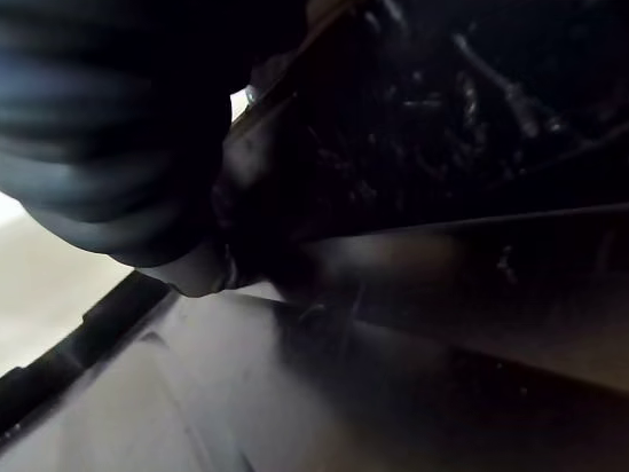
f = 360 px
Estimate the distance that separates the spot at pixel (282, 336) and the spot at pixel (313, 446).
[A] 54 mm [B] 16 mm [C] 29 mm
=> [C]
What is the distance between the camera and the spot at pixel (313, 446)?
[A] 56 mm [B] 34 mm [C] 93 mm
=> [A]
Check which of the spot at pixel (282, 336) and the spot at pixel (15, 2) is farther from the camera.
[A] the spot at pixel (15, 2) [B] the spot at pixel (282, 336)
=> [B]
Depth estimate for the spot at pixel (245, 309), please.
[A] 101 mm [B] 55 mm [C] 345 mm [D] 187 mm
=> [A]
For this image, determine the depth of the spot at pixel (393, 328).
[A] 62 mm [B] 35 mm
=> [A]
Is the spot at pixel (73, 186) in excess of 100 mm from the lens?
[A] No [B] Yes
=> [A]
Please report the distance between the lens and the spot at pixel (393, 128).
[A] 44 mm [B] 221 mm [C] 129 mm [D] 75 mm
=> [D]
